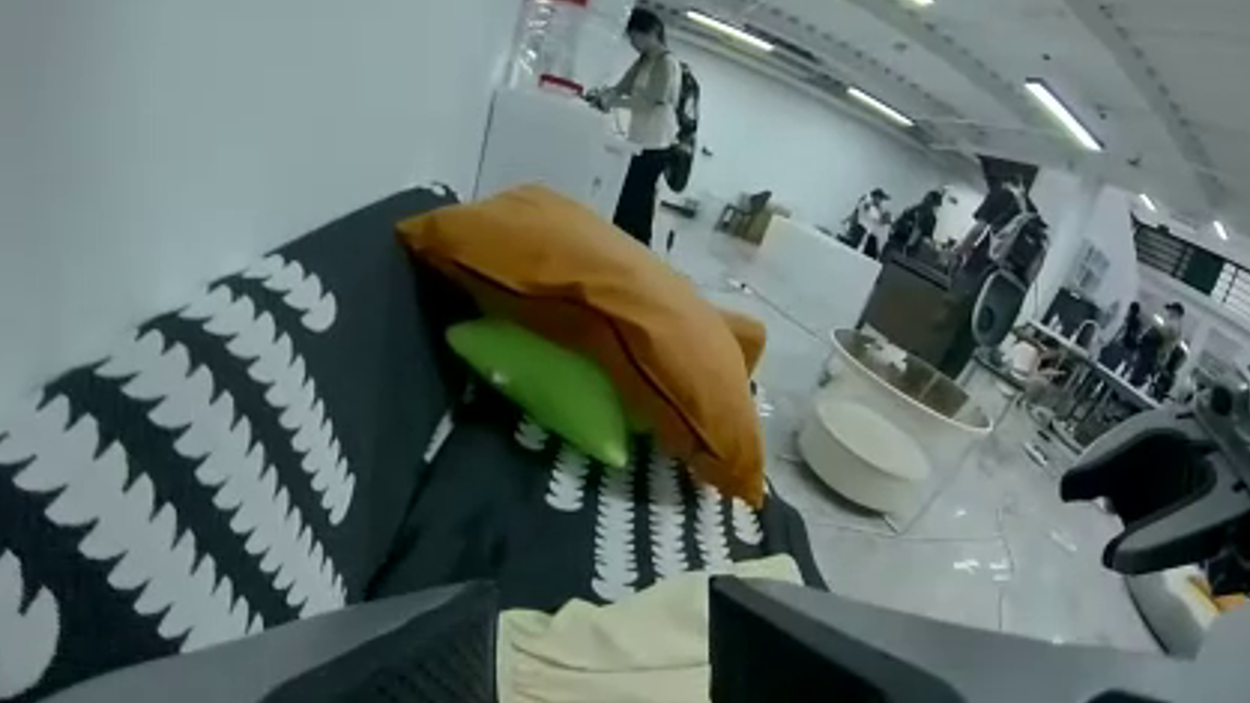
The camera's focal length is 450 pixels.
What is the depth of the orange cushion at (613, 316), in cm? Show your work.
Physical span ~ 42.9 cm
Edges: (467, 205), (757, 426)
Span in the image = sqrt((757 - 467)**2 + (426 - 205)**2) = 365 px
Depth = focal length * physical span / span in the image = 450 * 42.9 / 365 = 52.9 cm
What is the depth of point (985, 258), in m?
2.478
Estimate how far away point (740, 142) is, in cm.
591.1
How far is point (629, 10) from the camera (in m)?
1.011
